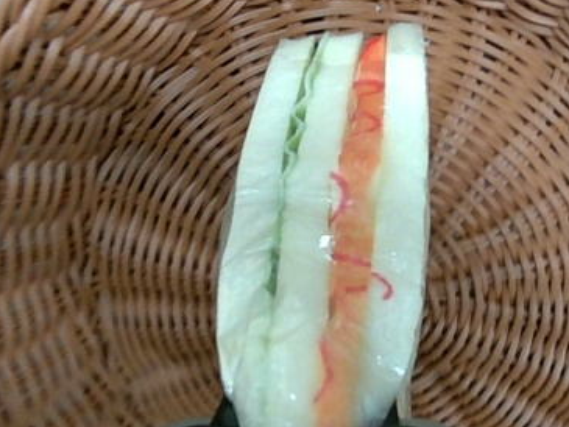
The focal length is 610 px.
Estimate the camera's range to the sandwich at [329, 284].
around 144 mm

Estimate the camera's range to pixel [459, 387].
around 229 mm

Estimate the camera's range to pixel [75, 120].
around 217 mm

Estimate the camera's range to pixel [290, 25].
around 213 mm

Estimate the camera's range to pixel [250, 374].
around 138 mm

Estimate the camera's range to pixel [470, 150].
around 208 mm

